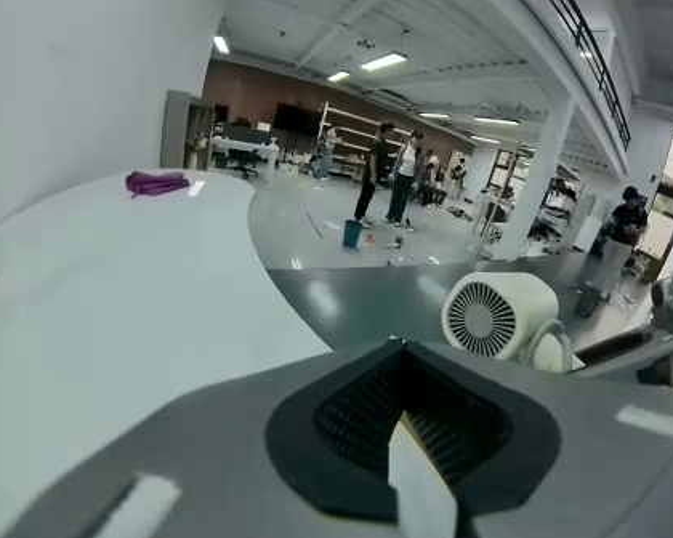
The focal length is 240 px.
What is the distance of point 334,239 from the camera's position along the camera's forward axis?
3037 millimetres

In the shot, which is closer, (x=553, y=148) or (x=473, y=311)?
(x=473, y=311)

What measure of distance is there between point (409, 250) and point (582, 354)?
3110mm

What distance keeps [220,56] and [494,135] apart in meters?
6.395

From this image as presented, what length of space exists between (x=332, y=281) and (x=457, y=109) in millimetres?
4833

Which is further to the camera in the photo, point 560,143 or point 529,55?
point 560,143

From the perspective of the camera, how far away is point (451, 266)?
2436 millimetres

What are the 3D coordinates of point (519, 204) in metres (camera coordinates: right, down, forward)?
(2.386, -0.796, 2.488)

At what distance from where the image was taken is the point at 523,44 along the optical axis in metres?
1.170

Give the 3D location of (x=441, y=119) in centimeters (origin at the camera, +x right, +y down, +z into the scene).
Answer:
(225.0, -336.5, 437.9)

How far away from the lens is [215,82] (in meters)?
4.356

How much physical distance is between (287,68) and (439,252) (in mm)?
5241

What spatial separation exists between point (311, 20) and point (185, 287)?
4079mm

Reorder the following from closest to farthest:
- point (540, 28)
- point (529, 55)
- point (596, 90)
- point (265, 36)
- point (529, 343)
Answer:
point (529, 343) → point (540, 28) → point (529, 55) → point (596, 90) → point (265, 36)

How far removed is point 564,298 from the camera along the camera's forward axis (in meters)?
2.048

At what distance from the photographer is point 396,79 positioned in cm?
383.3

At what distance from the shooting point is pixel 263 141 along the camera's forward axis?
3.919 metres

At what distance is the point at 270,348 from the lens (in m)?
0.281

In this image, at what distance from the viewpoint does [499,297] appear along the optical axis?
0.145 metres

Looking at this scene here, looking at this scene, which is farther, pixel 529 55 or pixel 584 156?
pixel 584 156

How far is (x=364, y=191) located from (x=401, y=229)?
911mm

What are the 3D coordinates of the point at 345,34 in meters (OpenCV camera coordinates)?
(-0.082, -3.471, 2.634)

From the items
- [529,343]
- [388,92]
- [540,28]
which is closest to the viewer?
[529,343]
